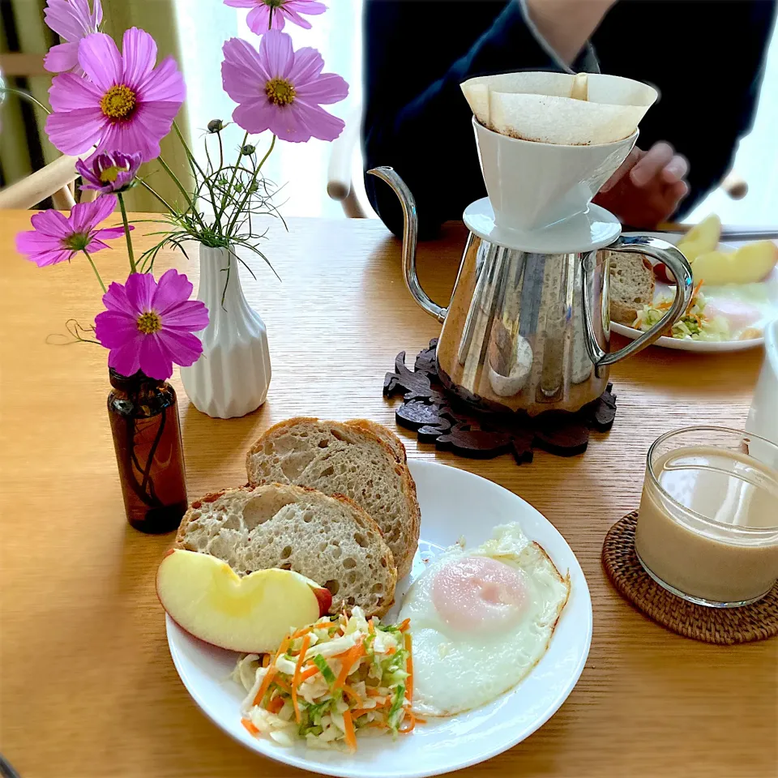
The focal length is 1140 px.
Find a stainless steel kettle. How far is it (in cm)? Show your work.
Location: (531, 318)
Endpoints: (414, 298), (660, 335)
Apparent size = sqrt((660 - 414)^2 + (335 - 298)^2) = 249 px
Actual size: about 16.6 cm
Depth = focal length * actual size / apparent size = 1140 * 16.6 / 249 = 76.0 cm
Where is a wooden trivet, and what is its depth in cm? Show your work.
Location: (485, 424)
Endpoints: (385, 395), (609, 429)
Apparent size = sqrt((609 - 385)^2 + (429 - 395)^2) = 227 px
Actual size: about 15.8 cm
Depth = focal length * actual size / apparent size = 1140 * 15.8 / 227 = 79.3 cm
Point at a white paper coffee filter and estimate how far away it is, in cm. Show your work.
Location: (557, 108)
Endpoints: (468, 101), (647, 109)
Apparent size = sqrt((647 - 468)^2 + (109 - 101)^2) = 179 px
Actual size: about 11.0 cm
Depth = focal length * actual size / apparent size = 1140 * 11.0 / 179 = 70.1 cm
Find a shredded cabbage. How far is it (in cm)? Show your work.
Location: (330, 684)
Endpoints: (242, 703), (411, 664)
Apparent size = sqrt((411 - 242)^2 + (703 - 664)^2) = 173 px
Actual size: about 8.7 cm
Depth = focal length * actual size / apparent size = 1140 * 8.7 / 173 = 57.3 cm
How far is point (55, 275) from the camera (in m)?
0.963
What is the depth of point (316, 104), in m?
0.630
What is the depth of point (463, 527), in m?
0.702
